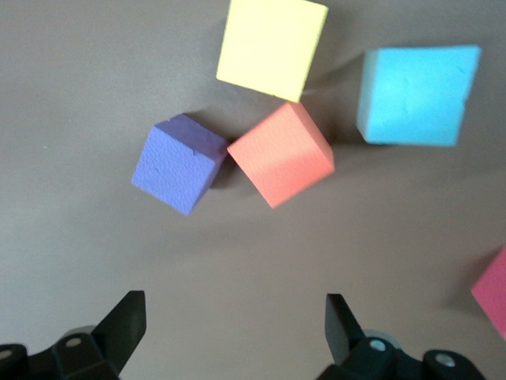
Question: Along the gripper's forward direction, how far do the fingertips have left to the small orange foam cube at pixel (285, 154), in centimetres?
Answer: Around 7.5 cm

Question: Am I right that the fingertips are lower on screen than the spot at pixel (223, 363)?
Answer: No

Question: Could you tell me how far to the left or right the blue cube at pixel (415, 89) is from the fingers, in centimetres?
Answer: Right by 11.6 cm

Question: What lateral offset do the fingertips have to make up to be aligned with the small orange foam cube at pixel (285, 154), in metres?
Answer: Right by 0.033 m

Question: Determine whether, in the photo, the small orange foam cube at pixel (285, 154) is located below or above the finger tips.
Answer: Above

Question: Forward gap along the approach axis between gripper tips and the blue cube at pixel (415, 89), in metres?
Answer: Around 0.048 m

